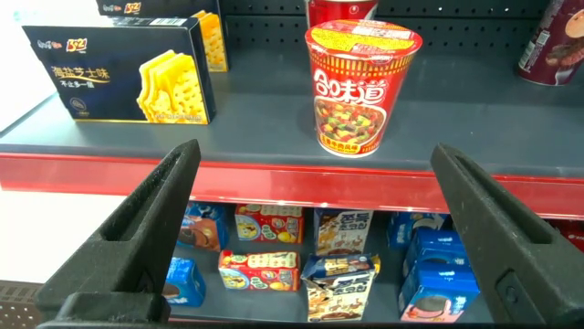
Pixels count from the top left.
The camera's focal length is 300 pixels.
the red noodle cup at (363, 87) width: 78 millimeters
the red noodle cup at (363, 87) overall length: 122 millimeters
